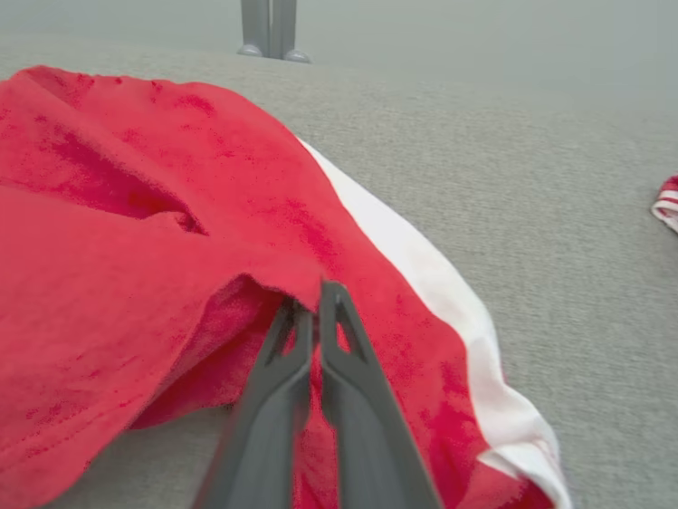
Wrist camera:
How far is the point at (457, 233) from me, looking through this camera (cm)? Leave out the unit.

23.6

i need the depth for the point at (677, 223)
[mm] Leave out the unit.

264

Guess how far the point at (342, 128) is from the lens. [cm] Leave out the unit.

28.8

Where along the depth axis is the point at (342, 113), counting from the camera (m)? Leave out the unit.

0.300

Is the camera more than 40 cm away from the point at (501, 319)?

no

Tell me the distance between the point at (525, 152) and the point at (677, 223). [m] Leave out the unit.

0.091

